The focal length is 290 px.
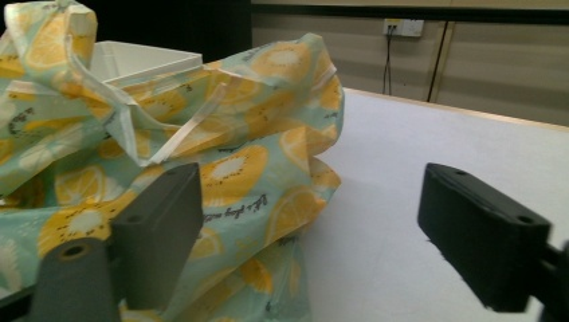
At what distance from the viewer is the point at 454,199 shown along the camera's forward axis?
0.080 meters

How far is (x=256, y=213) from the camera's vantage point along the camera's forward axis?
0.483 ft

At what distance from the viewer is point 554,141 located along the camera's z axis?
1.133 feet

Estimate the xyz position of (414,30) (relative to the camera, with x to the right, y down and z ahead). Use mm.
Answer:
(599, -601, 1336)

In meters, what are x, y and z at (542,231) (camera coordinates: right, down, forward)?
(0.056, 0.015, 0.062)

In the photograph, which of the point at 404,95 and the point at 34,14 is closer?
the point at 34,14

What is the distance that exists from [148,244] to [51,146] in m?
0.176

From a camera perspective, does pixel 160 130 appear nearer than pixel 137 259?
No

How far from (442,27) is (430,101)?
1.136ft

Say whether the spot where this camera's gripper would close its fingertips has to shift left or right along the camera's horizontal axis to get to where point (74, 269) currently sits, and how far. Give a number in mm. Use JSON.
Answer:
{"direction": "left", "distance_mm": 45}

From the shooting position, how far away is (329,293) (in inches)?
7.80

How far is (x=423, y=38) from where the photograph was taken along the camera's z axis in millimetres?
1339

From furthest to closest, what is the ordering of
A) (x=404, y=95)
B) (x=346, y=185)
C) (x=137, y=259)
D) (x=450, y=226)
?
(x=404, y=95)
(x=346, y=185)
(x=450, y=226)
(x=137, y=259)

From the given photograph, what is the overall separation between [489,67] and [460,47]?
150mm

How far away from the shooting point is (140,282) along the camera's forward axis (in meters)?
0.062

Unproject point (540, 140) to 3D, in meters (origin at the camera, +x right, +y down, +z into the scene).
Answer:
(0.310, -0.025, 0.350)

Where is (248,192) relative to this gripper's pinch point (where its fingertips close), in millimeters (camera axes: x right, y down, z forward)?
(-27, 10, 40)

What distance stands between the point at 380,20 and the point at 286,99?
142.2 centimetres

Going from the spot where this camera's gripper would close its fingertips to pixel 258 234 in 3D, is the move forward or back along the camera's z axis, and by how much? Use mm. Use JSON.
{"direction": "forward", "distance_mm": 35}

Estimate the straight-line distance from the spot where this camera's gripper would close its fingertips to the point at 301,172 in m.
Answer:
0.043

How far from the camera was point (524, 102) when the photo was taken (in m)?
1.275

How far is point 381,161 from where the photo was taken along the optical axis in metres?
0.325

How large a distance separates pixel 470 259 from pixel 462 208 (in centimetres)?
1.3

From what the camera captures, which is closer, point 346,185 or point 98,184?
point 98,184

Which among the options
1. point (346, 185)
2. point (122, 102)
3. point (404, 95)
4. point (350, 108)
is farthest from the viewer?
point (404, 95)

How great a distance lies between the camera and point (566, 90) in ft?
3.902

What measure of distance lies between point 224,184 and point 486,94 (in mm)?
1554
